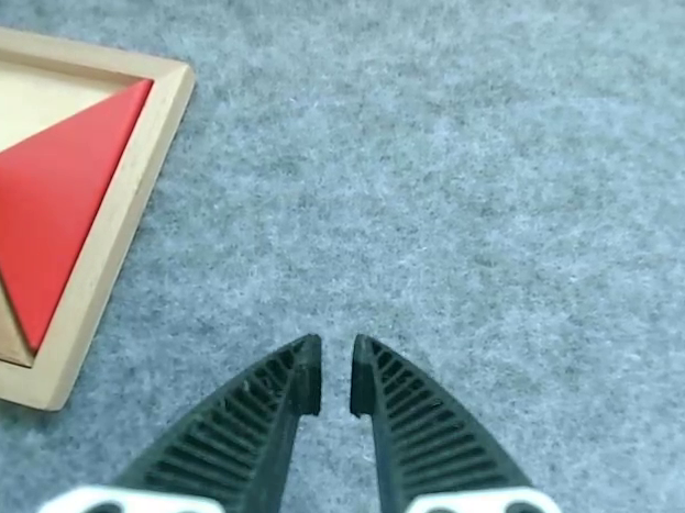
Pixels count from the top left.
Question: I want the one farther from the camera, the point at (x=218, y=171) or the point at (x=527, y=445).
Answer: The point at (x=218, y=171)

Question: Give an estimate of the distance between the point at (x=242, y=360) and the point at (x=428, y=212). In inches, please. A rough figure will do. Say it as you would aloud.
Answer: Three inches

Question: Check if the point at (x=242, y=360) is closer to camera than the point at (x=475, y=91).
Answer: Yep

